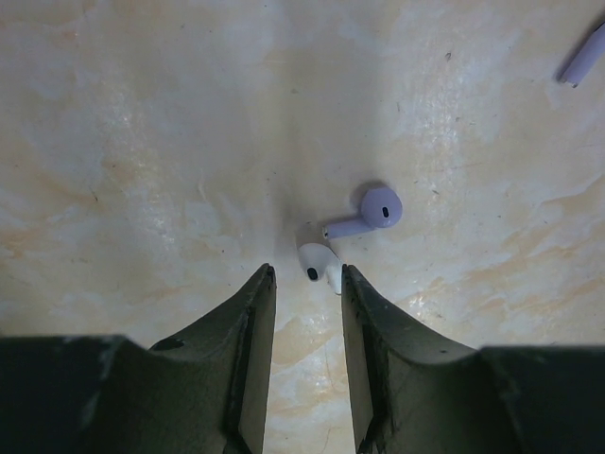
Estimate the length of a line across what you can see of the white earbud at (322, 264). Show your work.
Physical span: about 1.5 cm
Endpoints: (314, 281), (330, 250)
Apparent span = sqrt((330 - 314)^2 + (281 - 250)^2) = 35 px
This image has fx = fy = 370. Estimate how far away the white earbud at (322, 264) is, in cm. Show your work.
Depth = focal length * physical span / apparent span = 370 * 1.5 / 35 = 15.9 cm
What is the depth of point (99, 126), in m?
0.127
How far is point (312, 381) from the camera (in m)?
0.203
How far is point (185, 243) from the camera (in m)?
0.153
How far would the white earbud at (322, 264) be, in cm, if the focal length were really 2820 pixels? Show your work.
Depth = focal length * physical span / apparent span = 2820 * 1.5 / 35 = 120.9 cm
